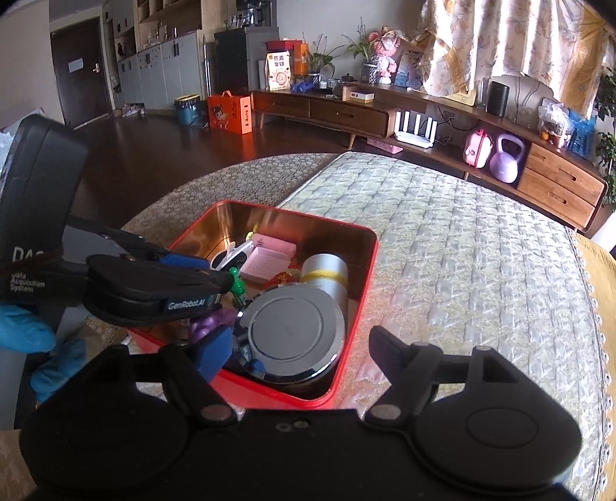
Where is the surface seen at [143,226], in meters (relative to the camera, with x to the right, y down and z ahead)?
(-0.245, -0.056, 0.396)

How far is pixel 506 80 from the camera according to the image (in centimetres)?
110.3

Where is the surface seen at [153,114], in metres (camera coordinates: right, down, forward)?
(-1.979, -1.974, 3.088)

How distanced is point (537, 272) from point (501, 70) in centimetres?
148.7

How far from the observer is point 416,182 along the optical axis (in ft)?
1.534

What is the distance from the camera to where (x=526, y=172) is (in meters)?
1.105

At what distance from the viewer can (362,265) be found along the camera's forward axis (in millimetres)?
282

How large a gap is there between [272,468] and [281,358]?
12.6 centimetres

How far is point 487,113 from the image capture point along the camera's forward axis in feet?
4.094

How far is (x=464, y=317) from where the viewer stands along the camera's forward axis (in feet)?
0.870

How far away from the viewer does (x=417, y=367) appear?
0.076 m

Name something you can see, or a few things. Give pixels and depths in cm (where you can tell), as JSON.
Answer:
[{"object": "box", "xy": [358, 278]}, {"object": "silver tin", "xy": [295, 328], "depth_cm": 17.9}]

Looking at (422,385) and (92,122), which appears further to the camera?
(92,122)

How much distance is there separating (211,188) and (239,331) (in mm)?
358

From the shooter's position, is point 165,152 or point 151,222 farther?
point 165,152

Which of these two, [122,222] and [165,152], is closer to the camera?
[122,222]

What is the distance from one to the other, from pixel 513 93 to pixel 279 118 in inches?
73.80

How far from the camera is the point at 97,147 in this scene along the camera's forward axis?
8.130 ft
